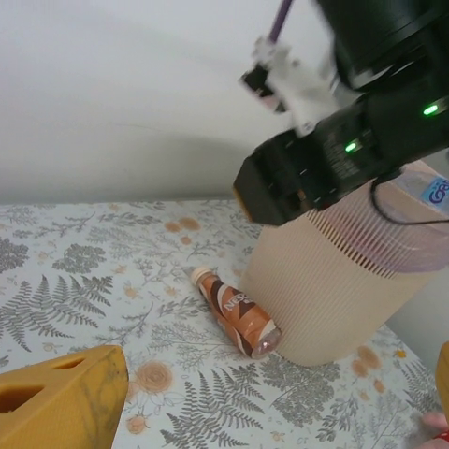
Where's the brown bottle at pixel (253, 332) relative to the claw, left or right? For the brown bottle at pixel (253, 332), it's left.
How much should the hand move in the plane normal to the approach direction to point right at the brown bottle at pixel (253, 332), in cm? Move 3.1 cm left and 25.7 cm down.
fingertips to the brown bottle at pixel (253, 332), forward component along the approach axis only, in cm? About 30.0 cm along the axis.
